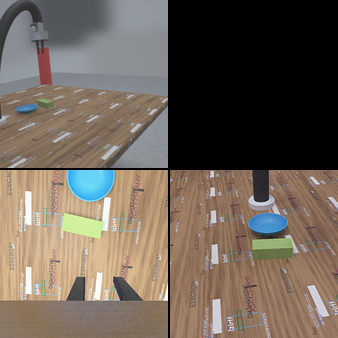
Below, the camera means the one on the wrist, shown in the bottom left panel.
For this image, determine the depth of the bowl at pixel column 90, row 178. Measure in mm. ~379 mm
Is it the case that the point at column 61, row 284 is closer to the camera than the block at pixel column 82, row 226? No
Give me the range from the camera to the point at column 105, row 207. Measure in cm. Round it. ~40 cm
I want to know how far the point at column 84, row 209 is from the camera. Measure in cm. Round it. ~40 cm
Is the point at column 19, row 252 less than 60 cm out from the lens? Yes
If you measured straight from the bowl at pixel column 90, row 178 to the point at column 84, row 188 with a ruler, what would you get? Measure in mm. ~31 mm
